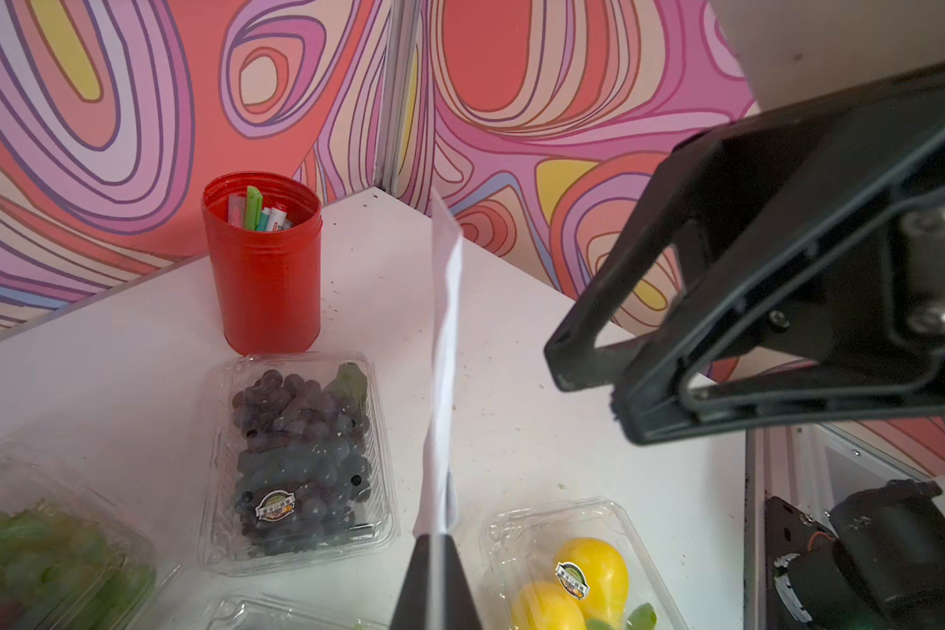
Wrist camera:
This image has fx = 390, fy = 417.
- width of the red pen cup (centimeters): 10
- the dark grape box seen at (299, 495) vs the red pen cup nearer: dark grape box
